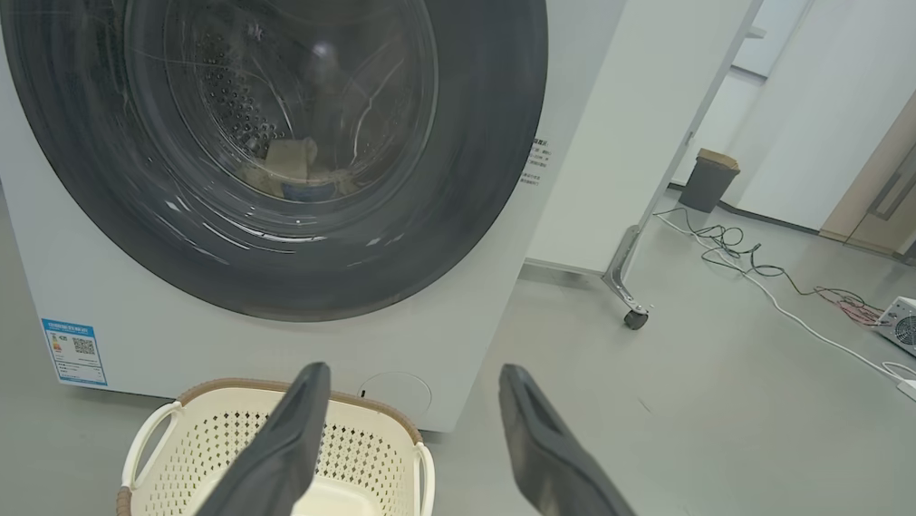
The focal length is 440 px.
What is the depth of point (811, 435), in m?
0.98
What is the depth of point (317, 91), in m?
0.45
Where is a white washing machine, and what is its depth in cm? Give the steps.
Pixel: (281, 155)
Opposite edges: (10, 213), (541, 213)
Apparent size = 541 - 10 = 531 px
True size ≈ 58.9 cm
Distance = focal length * true size / apparent size = 440 * 58.9 / 531 = 48.8 cm
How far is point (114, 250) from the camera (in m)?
0.50
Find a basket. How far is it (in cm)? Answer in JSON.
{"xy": [373, 465], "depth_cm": 58.0}
